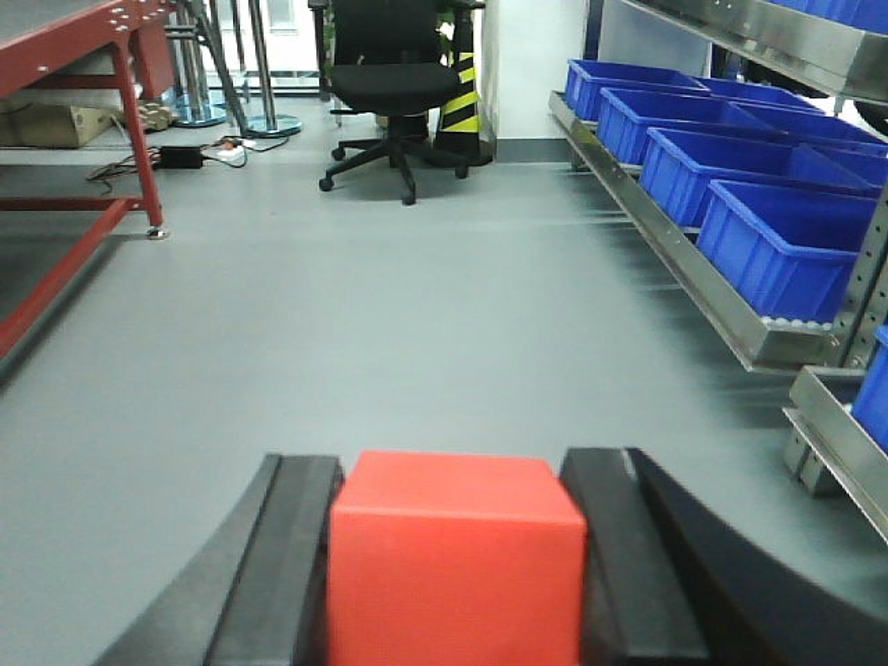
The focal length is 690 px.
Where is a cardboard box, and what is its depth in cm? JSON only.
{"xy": [47, 132], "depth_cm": 326.9}
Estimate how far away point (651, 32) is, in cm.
293.2
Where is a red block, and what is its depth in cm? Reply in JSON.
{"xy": [458, 551], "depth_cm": 8.9}
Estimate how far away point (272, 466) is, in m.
0.107
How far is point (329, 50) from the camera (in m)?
2.936
